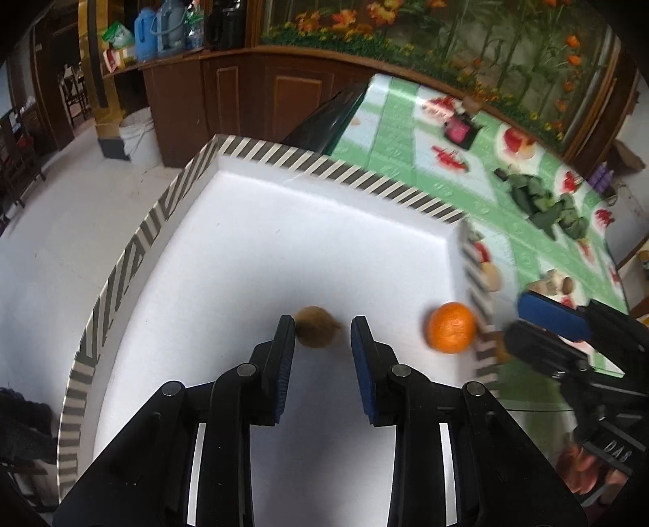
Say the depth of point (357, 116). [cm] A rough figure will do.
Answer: 35
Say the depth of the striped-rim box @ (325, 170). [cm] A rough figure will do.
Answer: 19
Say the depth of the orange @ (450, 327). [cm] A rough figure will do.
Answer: 13
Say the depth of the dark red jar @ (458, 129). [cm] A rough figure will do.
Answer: 34
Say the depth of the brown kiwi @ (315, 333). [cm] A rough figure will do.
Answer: 12
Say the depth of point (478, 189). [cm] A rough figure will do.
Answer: 29
